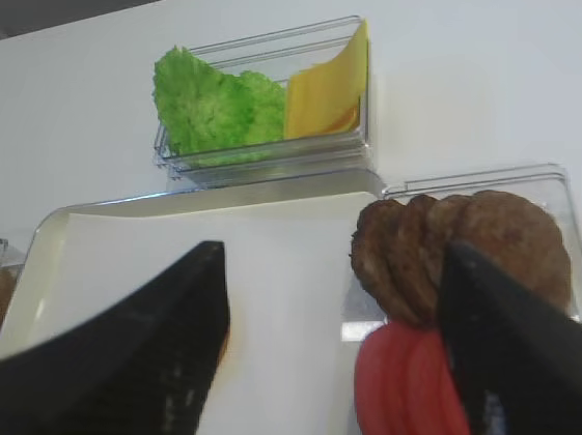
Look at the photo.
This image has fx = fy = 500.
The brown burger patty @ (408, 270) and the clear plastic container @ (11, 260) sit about 415 mm from each other.
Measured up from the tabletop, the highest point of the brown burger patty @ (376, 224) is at 81 mm.
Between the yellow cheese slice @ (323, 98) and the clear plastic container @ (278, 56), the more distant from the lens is the clear plastic container.
